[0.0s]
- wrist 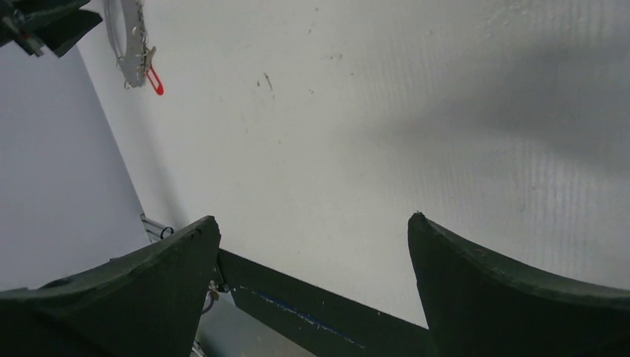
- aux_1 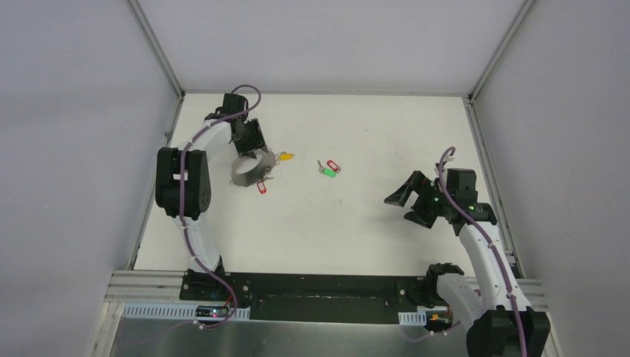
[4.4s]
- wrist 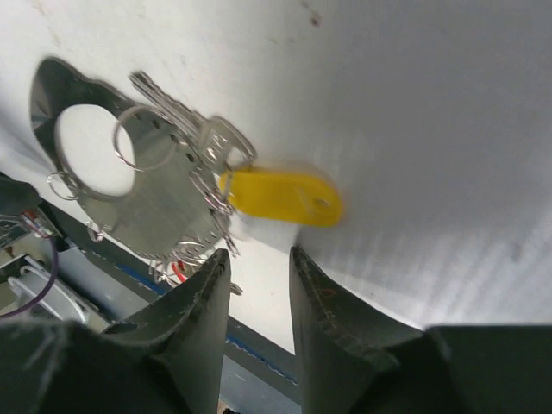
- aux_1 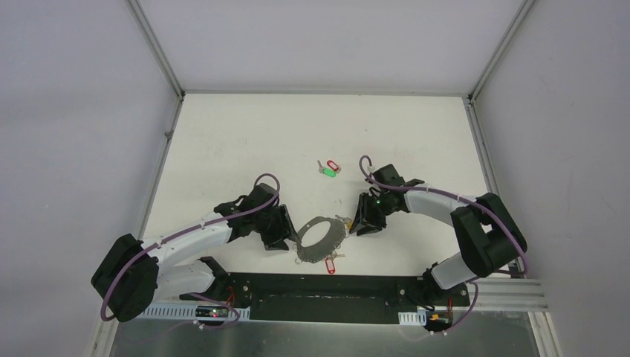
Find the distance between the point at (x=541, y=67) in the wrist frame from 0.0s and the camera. Around 6.1 inches
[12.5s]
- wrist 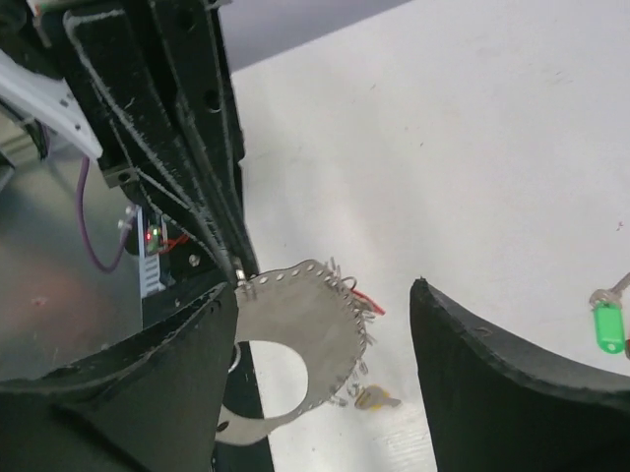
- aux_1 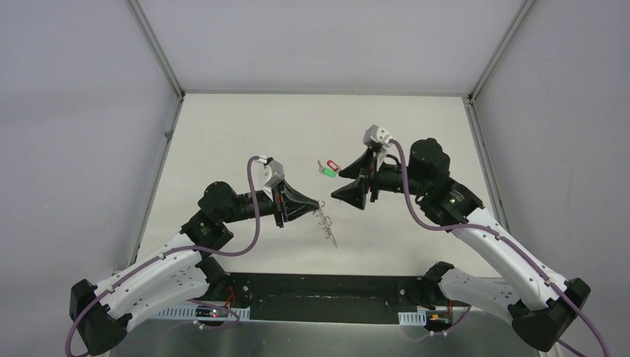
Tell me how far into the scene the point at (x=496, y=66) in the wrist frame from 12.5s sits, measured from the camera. Around 22.7 inches
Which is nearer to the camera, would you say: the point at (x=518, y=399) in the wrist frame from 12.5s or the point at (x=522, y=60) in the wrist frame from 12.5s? The point at (x=518, y=399) in the wrist frame from 12.5s
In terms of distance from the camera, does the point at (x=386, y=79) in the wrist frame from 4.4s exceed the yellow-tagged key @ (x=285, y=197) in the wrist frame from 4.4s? No
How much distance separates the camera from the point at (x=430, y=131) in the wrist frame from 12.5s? Around 21.6 inches
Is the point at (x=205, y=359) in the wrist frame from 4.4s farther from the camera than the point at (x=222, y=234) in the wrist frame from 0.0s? No
